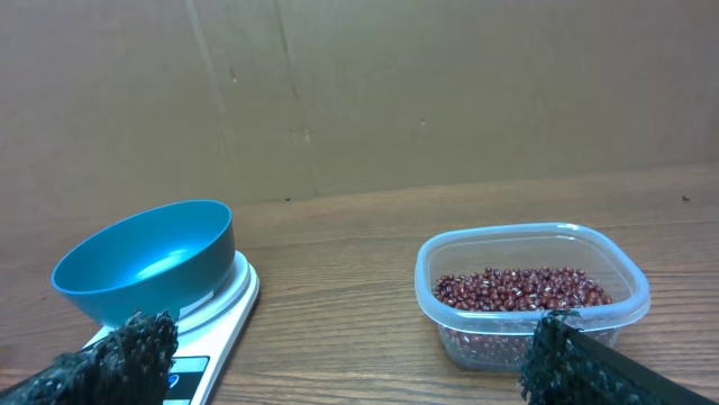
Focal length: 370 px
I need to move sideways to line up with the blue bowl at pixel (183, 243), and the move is 21.2 cm left.
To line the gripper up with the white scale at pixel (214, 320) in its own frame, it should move 14.1 cm left and 18.3 cm down.
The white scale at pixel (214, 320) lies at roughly 35.6 cm from the camera.
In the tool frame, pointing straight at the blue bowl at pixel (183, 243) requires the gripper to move down.
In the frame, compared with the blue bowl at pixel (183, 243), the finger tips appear lower.
